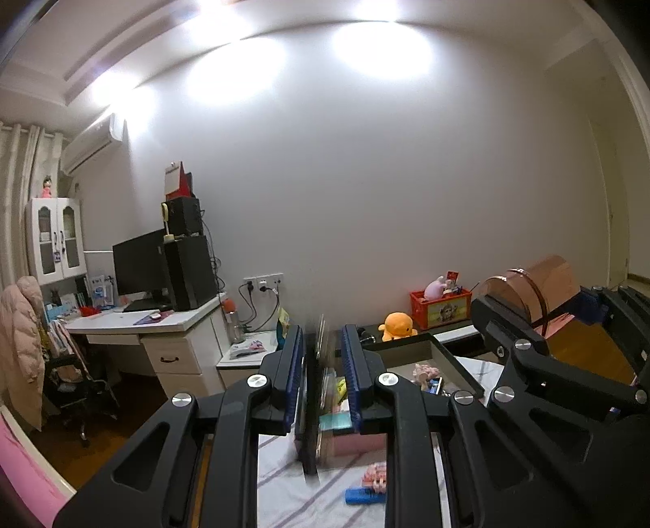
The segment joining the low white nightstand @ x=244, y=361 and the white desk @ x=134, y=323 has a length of 61 cm.
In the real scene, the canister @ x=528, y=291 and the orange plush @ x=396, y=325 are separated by 114 cm, point to point.
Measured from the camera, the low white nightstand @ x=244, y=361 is 114 cm away.
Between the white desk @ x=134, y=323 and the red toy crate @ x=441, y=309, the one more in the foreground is the white desk.
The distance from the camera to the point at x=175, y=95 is 127 cm.
